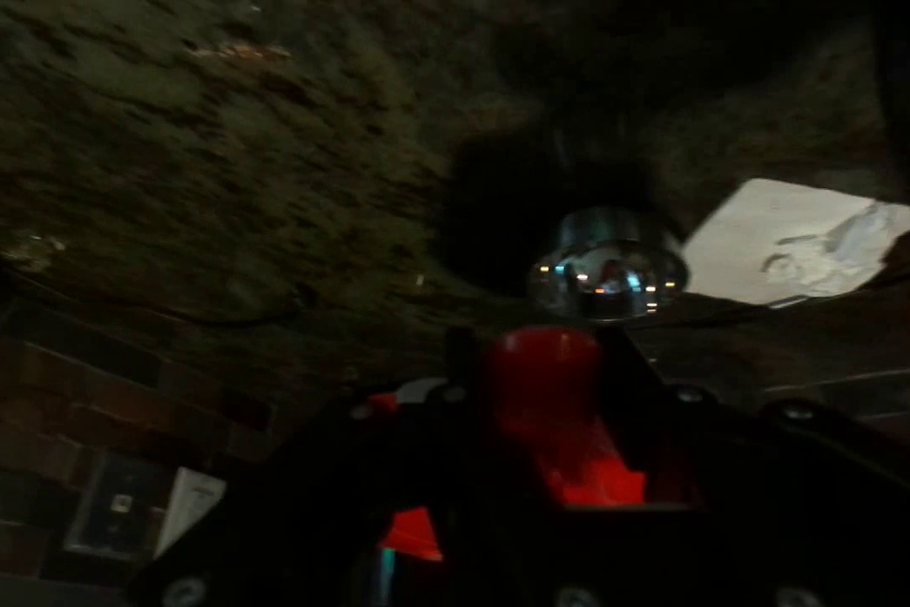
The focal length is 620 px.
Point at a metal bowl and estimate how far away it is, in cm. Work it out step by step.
Pixel: (607, 276)
Edges: (543, 256), (686, 275)
Span in the image = √((686 - 543)² + (275 - 256)²) = 144 px
Physical span ≈ 10.6 cm
Distance from the camera = focal length × physical span / span in the image = 620 × 10.6 / 144 = 45.6 cm
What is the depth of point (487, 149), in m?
0.449
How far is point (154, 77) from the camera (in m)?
0.417
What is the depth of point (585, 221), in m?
0.471
